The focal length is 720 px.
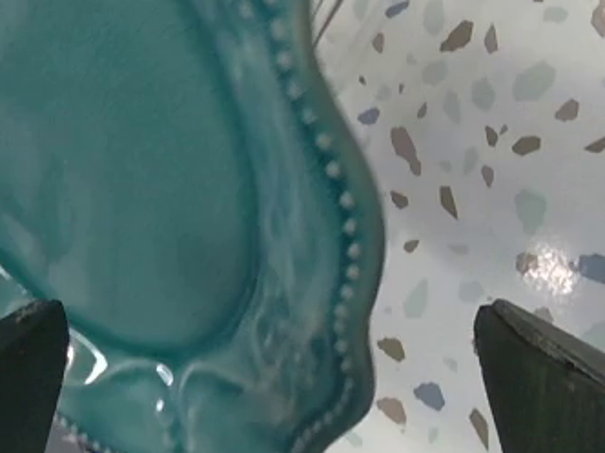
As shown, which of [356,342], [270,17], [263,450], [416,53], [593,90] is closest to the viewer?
[270,17]

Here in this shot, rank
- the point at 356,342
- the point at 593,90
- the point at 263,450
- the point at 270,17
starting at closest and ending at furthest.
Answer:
the point at 270,17 → the point at 356,342 → the point at 263,450 → the point at 593,90

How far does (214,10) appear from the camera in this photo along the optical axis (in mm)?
112

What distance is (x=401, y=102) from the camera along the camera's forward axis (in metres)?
0.37

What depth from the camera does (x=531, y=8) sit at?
1.048 feet

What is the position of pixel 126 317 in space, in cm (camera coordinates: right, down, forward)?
(-4.7, 2.4, 18.9)

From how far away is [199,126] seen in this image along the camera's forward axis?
0.457 feet

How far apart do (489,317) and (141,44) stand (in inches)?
3.44

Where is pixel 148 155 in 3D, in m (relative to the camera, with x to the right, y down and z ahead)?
(-0.033, -0.015, 0.153)

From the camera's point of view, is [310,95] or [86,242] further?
[86,242]

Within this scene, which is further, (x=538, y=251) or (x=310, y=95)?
(x=538, y=251)

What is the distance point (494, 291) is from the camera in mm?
326

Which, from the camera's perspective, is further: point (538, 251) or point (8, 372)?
point (538, 251)

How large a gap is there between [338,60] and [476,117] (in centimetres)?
10.5

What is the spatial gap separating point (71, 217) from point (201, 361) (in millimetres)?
50

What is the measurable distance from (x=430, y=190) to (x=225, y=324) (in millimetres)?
211

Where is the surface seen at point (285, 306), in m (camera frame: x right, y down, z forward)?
(-0.004, 0.016, 0.140)

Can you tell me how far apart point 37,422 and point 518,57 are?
0.874ft

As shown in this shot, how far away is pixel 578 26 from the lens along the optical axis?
0.30 meters

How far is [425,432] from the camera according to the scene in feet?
1.15

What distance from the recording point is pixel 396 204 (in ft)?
1.22

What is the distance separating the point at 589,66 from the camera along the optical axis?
11.72 inches

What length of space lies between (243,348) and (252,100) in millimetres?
66
